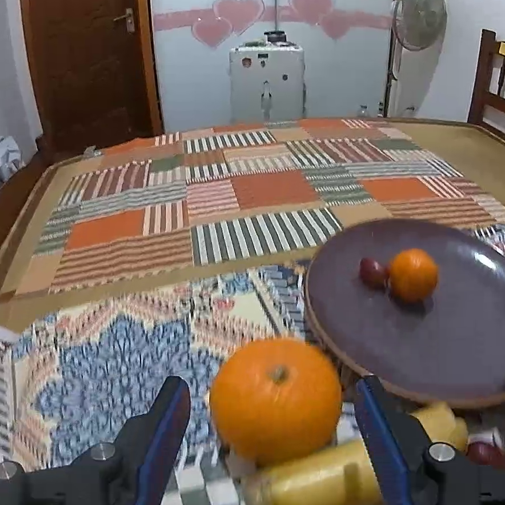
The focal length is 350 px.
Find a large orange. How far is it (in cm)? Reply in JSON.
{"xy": [276, 400], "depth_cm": 15.1}
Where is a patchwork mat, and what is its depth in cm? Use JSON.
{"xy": [251, 200], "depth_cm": 75.3}
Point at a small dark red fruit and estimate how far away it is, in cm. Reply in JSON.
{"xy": [373, 272], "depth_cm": 26.0}
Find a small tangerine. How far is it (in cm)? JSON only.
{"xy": [413, 275], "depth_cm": 23.2}
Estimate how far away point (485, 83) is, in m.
1.223
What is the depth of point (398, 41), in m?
1.342
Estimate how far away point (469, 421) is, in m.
0.184
